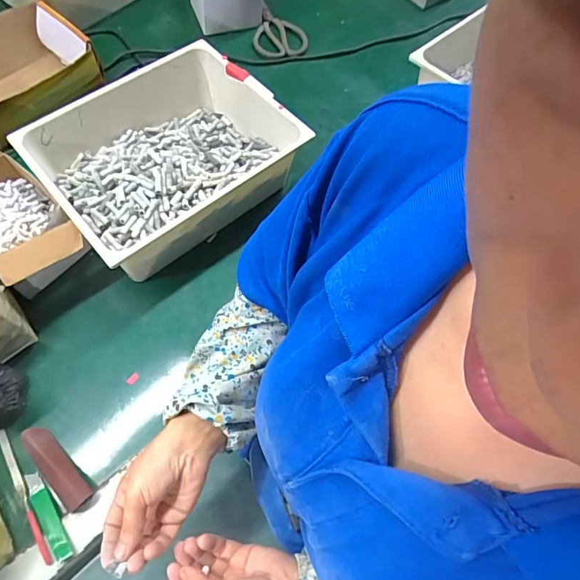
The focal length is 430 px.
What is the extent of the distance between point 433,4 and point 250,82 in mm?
542

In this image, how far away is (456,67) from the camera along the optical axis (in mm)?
842

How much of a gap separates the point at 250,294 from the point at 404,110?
0.751 ft

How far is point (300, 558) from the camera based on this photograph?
35.8 centimetres

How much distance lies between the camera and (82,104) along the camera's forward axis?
24.91 inches

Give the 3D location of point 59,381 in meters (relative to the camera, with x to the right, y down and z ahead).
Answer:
(-0.318, 0.126, 0.571)

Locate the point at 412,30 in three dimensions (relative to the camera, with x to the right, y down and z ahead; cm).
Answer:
(25.1, -53.7, 91.2)

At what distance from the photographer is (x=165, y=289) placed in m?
0.65

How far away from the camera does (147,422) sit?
0.59 metres

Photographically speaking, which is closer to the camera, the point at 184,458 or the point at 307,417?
the point at 307,417

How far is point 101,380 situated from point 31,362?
9.8 cm

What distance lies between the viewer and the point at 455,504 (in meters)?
0.19

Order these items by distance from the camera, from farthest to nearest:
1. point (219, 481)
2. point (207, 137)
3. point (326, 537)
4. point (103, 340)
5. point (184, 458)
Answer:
point (207, 137), point (103, 340), point (219, 481), point (184, 458), point (326, 537)

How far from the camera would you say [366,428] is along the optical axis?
0.731 ft

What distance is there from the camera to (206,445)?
381mm

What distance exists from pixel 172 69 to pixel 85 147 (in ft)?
0.64

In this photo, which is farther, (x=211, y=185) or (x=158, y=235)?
(x=211, y=185)

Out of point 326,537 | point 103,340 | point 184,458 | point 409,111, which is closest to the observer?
point 409,111

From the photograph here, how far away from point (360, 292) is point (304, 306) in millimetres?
104

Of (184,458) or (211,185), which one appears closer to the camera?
(184,458)

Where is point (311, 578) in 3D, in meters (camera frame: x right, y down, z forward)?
(0.015, 0.223, 0.336)

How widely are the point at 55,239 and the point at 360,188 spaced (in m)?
0.45

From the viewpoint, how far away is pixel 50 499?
0.50 metres
